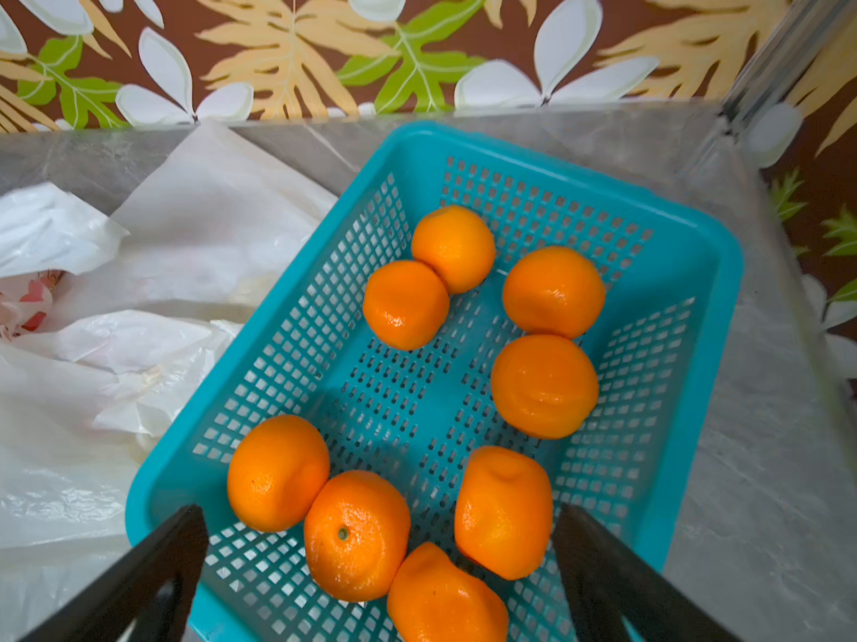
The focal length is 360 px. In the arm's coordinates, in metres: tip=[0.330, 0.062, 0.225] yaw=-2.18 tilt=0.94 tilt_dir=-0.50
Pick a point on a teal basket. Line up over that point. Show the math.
Teal basket: pixel (701, 266)
Spot straight below the gripper: (417, 521)
Gap right in the image ≈ 0.190 m
Gap up in the image ≈ 0.139 m
Image right, in the arm's axes = (cos(yaw), sin(yaw)) = (cos(-2.18), sin(-2.18)) = (-0.572, -0.820)
Image up, in the arm's axes = (-sin(yaw), cos(yaw)) = (0.820, -0.572)
Move = gap right * image right + gap up * image up = 0.190 * (-0.572, -0.820) + 0.139 * (0.820, -0.572) = (0.005, -0.235) m
Goal = tip + move = (0.330, 0.062) + (0.005, -0.235) = (0.335, -0.173) m
Distance to move = sqrt(0.005^2 + (-0.235)^2) = 0.235 m
Lined up to begin with (within 0.02 m)? 0.235 >= 0.02, so no
